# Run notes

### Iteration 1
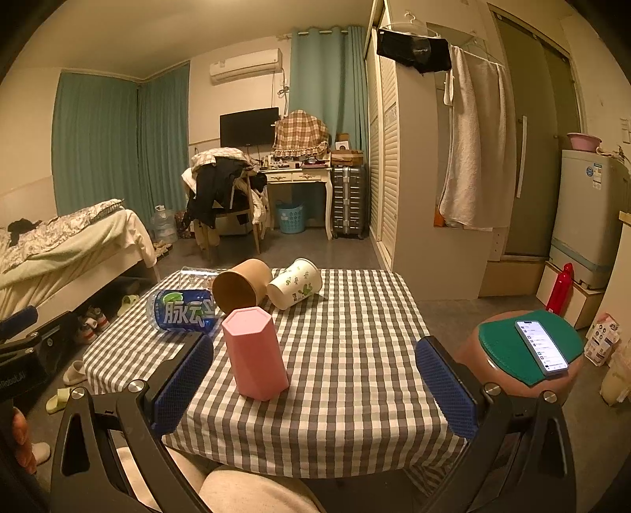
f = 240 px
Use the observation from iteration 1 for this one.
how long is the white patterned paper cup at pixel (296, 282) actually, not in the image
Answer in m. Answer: approximately 0.103 m
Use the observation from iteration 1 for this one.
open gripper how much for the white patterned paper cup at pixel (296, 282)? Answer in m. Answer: approximately 0.061 m

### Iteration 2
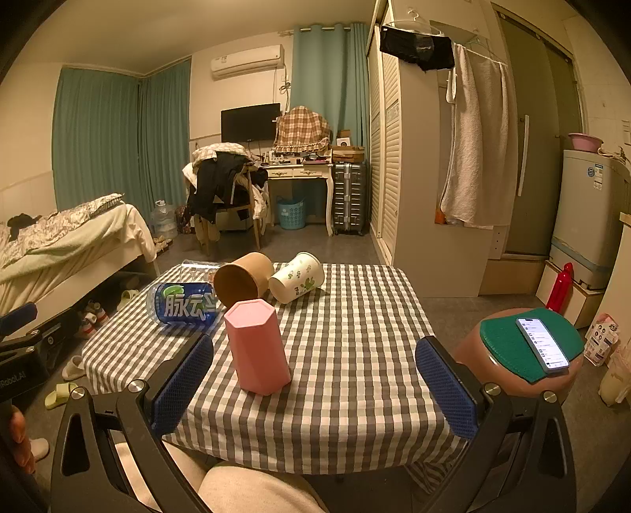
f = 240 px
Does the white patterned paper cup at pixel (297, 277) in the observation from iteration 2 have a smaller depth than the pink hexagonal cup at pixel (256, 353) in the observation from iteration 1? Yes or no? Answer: no
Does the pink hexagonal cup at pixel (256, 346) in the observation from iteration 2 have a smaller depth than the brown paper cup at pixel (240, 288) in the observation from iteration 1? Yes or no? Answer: yes
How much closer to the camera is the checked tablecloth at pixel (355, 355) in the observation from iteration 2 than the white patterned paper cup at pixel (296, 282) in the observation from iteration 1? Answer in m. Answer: 0.109 m
